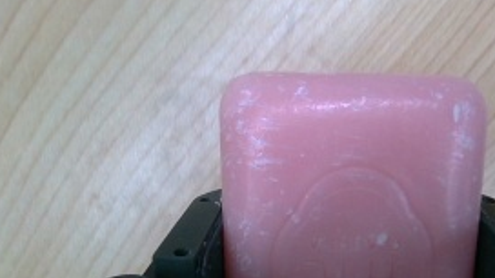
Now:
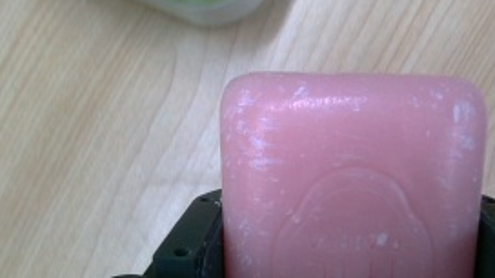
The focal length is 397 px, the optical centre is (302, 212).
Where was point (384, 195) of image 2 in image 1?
moved
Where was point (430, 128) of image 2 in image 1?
moved
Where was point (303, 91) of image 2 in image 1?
moved
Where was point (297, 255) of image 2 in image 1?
moved
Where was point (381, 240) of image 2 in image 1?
moved
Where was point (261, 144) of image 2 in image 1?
moved
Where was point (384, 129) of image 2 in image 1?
moved
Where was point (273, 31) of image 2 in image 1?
out of view
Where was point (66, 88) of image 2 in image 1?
out of view
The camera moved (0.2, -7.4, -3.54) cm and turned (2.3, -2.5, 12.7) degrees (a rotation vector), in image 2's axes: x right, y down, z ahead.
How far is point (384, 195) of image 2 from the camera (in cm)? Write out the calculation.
Match in image 1: it moved, so can't triangulate
Depth ≈ 6.7 cm
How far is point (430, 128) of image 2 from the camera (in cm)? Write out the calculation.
Match in image 1: it moved, so can't triangulate
Depth ≈ 6.5 cm
